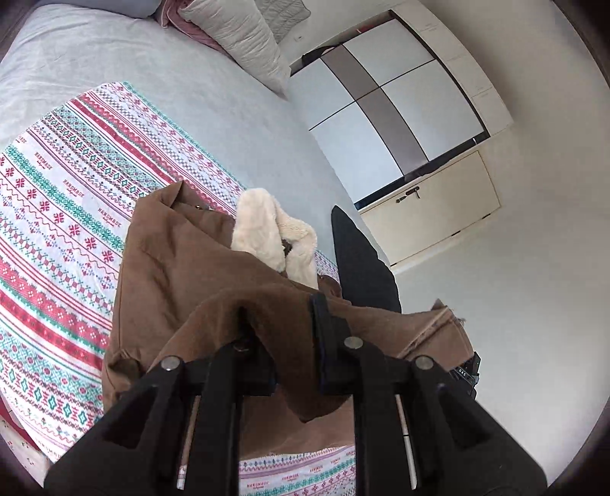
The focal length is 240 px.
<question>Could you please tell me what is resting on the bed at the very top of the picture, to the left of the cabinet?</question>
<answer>Those are pillows.</answer>
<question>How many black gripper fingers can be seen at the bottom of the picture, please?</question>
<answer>Two gripper fingers.</answer>
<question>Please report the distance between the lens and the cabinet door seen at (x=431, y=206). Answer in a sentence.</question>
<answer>The cabinet door seen at (x=431, y=206) sits 250.8 cm from the camera.</answer>
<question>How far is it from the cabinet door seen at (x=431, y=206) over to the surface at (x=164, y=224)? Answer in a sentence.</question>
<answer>The cabinet door seen at (x=431, y=206) and the surface at (x=164, y=224) sit about 290.5 cm from each other.</answer>
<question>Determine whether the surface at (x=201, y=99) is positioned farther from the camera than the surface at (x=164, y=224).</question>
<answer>Yes.</answer>
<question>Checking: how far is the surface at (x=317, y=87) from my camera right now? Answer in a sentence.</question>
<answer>From the lens, the surface at (x=317, y=87) is about 205.8 cm away.</answer>
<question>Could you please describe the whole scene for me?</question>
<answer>A brown garment with a fluffy cream part lies on a bed, partly over a colourful patterned cloth, with a black item beside it. Pillows rest at the far end, and pale cabinet doors and a plain wall are in the background. The black gripper reaches in from the bottom of the view and appears to be at the garment.</answer>
